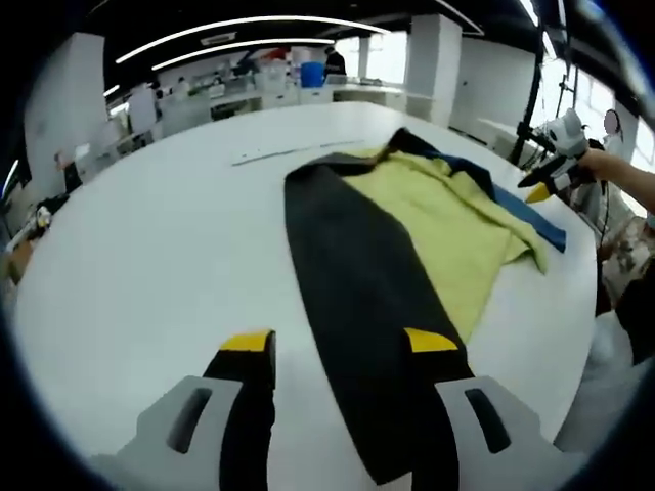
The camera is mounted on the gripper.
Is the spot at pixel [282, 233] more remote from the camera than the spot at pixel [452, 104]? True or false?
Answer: False.
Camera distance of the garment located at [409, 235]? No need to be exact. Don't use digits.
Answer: Twenty-two centimetres.
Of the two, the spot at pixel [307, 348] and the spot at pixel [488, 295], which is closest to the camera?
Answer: The spot at pixel [307, 348].
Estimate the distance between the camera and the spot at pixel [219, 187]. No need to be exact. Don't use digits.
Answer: Twenty-nine centimetres.
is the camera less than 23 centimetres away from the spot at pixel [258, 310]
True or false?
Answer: True.
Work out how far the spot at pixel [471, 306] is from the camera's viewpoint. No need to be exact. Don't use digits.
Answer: Sixteen centimetres.
